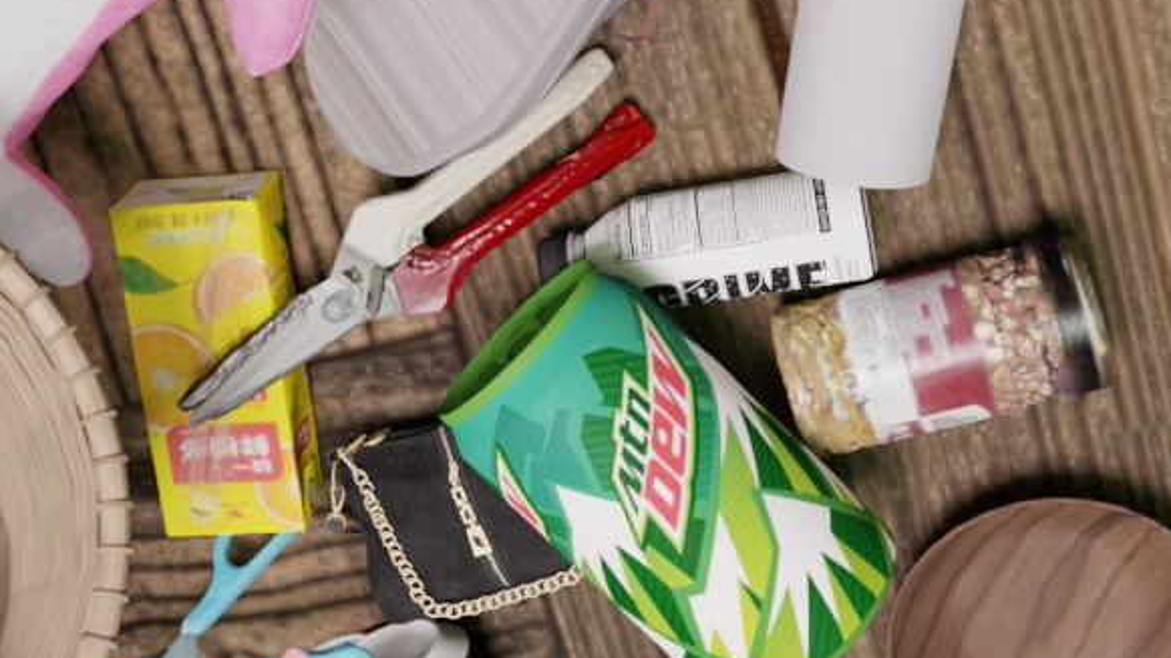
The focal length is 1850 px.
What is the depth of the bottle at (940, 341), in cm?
63.8
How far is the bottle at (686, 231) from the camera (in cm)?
64.9
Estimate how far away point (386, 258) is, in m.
0.653
